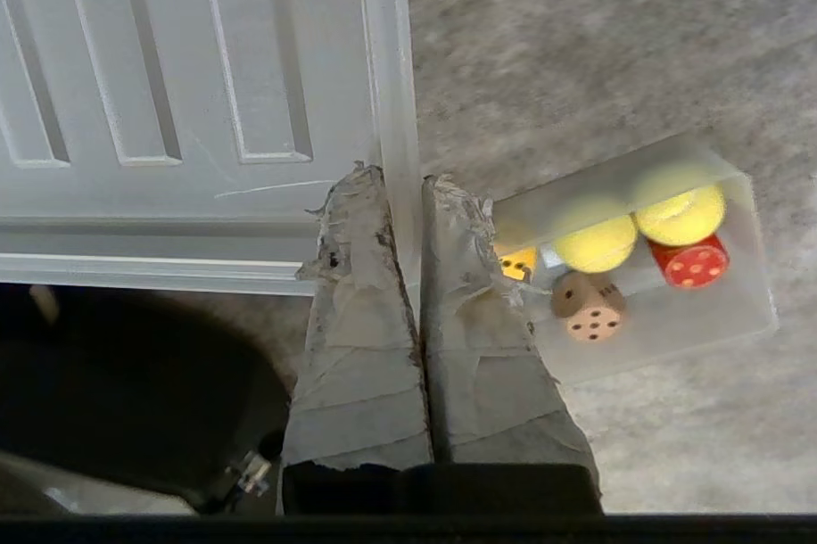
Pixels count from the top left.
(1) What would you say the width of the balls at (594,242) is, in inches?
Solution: 2.4 in
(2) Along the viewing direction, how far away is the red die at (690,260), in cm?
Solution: 47.3 cm
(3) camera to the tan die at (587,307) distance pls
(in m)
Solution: 0.516 m
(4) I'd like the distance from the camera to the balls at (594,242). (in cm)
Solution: 45.9 cm
